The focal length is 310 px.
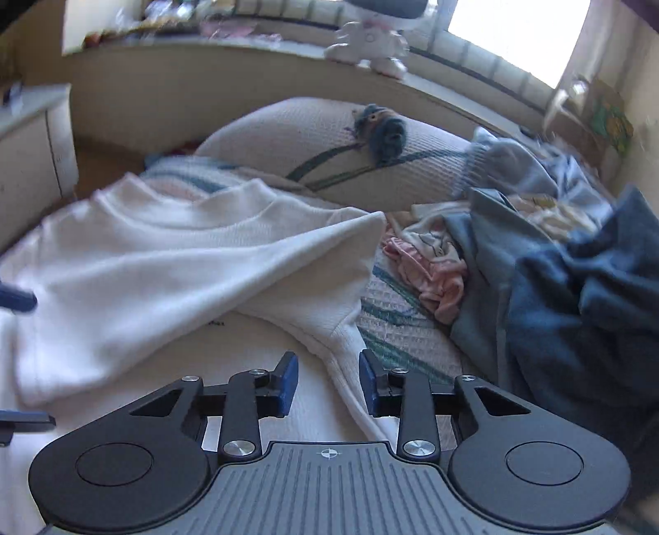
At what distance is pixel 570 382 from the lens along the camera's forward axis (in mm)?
153

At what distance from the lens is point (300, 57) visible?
0.57 m

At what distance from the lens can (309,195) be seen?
0.36m

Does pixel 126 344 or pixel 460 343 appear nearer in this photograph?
pixel 126 344

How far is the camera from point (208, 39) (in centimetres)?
65.0

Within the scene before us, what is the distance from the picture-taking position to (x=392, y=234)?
1.110 ft

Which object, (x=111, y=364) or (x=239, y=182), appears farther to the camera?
(x=239, y=182)

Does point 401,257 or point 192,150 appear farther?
point 192,150

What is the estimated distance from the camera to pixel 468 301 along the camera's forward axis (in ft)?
0.84

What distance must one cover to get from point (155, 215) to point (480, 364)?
1.005 ft

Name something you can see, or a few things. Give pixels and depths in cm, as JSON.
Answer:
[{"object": "crumpled pink garment", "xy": [428, 275], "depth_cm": 27.6}, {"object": "small dark fuzzy toy", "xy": [383, 131], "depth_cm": 33.6}]

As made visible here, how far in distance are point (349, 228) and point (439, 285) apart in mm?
109

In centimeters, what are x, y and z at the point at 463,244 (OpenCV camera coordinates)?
(12.5, -3.9, 27.3)

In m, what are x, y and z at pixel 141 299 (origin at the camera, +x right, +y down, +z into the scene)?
(-0.107, 0.008, 0.150)

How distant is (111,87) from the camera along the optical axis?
741 millimetres

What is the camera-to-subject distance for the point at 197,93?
698mm

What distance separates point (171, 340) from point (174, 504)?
12.4 cm

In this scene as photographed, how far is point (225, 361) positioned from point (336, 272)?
95mm
